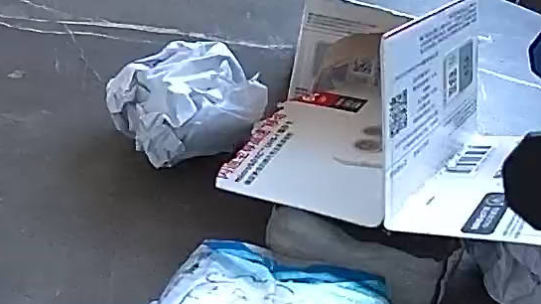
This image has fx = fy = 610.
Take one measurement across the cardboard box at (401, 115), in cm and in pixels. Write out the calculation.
Actual span ≈ 5.4 cm
Edges: (390, 229), (412, 18)
Apparent span = √((412 - 390)² + (229 - 18)²) = 212 px
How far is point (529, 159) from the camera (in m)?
0.099
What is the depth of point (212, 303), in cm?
12.9
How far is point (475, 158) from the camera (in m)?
0.184
